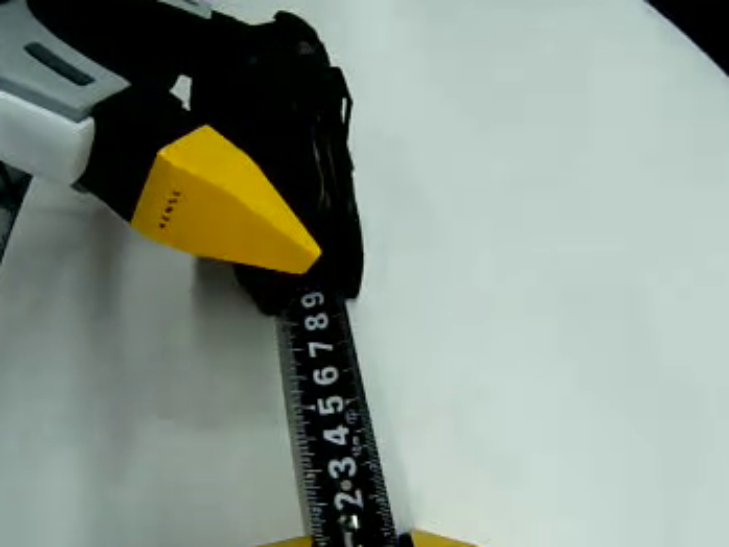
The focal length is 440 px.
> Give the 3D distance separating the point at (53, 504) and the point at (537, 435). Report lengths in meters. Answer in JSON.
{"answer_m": 0.188}
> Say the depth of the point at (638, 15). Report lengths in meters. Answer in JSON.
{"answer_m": 0.315}
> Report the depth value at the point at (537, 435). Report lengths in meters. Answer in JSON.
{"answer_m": 0.132}
